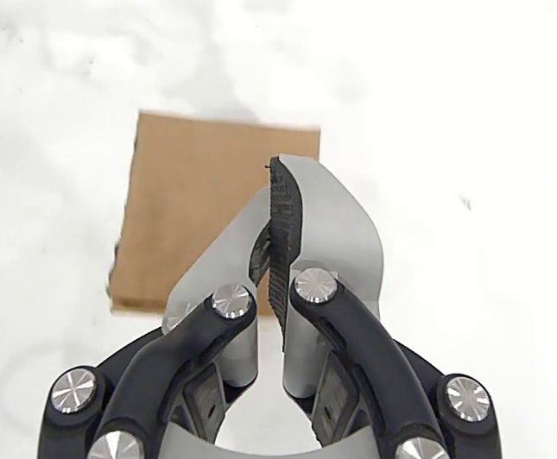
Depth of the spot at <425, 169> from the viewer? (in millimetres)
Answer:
around 267 millimetres
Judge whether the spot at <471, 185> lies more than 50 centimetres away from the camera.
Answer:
no
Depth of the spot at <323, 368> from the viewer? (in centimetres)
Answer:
around 9.1 centimetres
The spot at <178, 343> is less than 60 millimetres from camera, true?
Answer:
no
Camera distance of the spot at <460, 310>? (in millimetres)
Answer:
around 254 millimetres
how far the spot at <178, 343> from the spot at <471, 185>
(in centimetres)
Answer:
around 23.9 centimetres
